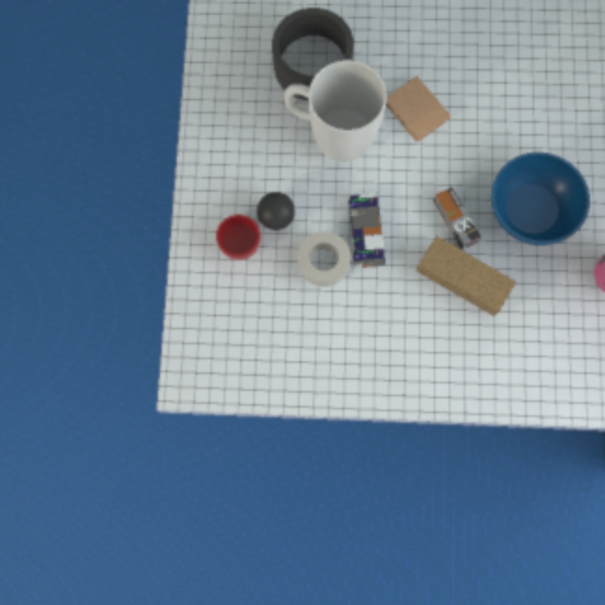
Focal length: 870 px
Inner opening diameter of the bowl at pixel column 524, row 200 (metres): 0.10
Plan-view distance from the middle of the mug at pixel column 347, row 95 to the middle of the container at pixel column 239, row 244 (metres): 0.17
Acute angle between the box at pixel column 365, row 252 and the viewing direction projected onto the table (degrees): 2
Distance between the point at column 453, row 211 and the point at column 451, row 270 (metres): 0.07
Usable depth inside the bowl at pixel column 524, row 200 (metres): 0.04
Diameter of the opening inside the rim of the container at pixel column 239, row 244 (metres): 0.04
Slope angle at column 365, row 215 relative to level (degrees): 0
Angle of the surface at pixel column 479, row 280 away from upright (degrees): 90
